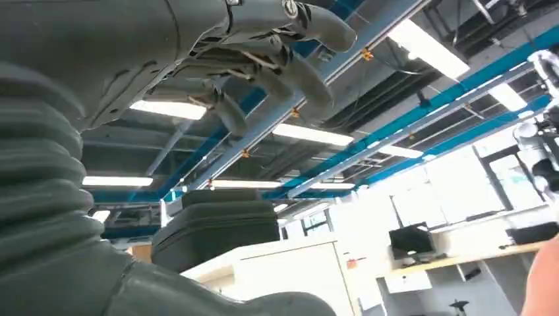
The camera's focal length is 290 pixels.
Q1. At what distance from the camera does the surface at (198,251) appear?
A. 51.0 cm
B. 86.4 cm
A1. A.

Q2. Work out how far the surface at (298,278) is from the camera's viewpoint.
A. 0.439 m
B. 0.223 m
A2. A.

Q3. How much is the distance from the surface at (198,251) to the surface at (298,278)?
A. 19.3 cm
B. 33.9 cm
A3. A.

